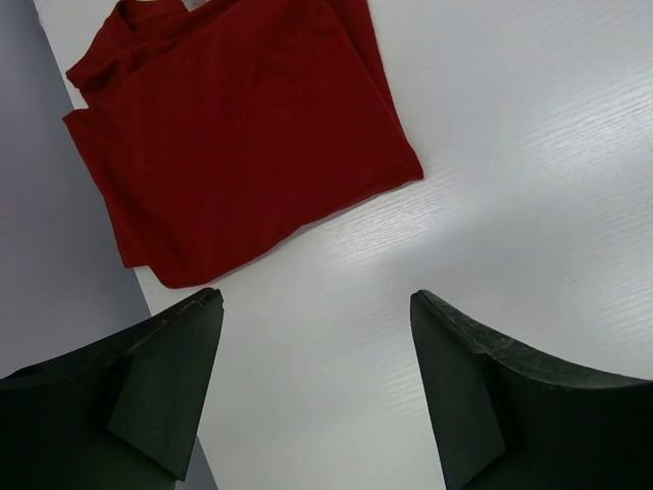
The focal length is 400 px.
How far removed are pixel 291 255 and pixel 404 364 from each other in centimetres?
13.2

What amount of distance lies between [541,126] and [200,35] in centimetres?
28.4

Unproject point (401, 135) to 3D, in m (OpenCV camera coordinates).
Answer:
(0.053, -0.086, 0.295)

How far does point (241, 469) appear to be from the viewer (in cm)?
37.6

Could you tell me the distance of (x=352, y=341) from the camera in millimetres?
338

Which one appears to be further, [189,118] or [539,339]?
[189,118]

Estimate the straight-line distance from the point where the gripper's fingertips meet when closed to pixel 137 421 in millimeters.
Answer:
76

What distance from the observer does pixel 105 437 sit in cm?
7.5

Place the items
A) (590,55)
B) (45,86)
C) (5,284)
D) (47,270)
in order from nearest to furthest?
(590,55) < (5,284) < (47,270) < (45,86)

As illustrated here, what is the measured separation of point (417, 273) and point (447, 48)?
0.175 m

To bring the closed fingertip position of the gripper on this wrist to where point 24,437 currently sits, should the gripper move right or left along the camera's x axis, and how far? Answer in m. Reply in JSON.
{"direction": "left", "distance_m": 0.037}

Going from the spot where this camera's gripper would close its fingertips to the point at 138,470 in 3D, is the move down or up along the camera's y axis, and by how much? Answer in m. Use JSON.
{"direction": "down", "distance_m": 0.032}

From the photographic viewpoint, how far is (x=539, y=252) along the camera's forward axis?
29.5 cm

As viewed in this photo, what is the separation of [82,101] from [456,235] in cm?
37.8

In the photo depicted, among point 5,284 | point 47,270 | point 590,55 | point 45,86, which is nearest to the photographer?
point 590,55

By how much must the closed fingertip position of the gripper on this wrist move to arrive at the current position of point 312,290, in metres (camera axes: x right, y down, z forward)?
(-0.009, 0.018, 0.195)

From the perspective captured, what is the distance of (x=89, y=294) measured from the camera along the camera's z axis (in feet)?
1.244

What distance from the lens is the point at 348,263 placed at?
0.335m

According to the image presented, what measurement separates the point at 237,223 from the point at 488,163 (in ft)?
0.672

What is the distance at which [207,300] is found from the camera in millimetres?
136

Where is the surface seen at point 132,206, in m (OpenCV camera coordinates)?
(-0.175, -0.039, 0.353)

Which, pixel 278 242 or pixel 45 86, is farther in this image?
pixel 45 86

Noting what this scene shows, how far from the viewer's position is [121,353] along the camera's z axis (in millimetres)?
86

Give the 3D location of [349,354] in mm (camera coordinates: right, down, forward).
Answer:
(17, 88, 339)

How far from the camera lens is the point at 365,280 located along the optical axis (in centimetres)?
33.2

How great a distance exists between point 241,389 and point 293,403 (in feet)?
0.170

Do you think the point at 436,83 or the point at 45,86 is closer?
the point at 436,83
